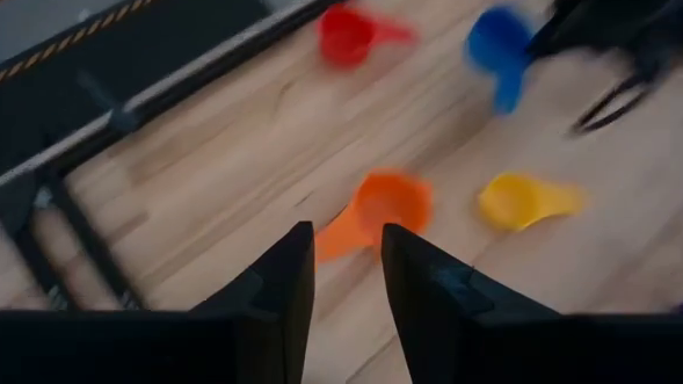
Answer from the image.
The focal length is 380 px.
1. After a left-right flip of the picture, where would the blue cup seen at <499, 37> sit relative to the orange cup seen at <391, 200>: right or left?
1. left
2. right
1.
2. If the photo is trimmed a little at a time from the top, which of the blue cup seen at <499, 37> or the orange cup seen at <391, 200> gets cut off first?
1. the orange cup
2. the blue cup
2.
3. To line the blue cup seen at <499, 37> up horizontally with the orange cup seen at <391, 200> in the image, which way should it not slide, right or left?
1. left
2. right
2.
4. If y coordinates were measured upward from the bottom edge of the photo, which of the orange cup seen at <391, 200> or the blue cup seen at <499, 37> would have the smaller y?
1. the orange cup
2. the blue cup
1.
